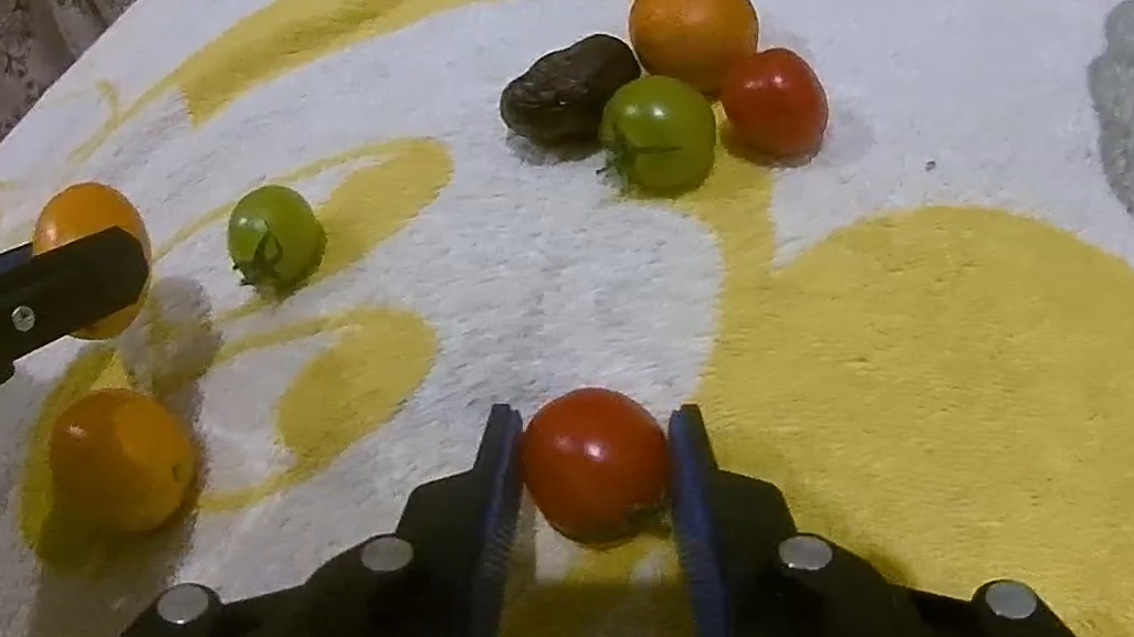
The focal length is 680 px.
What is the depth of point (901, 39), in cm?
19.3
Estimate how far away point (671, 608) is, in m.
0.109
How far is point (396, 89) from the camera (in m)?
0.230
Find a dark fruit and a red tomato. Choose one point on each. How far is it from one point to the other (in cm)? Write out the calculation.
Dark fruit: at (567, 87), depth: about 17.7 cm
Red tomato: at (775, 104), depth: about 16.2 cm
Difference across the image: about 5.2 cm
Depth difference = 17.7 - 16.2 = 1.5 cm
Straight-line distance = sqrt(difference across the image^2 + depth difference^2) = sqrt(5.2^2 + 1.5^2) = 5.4 cm
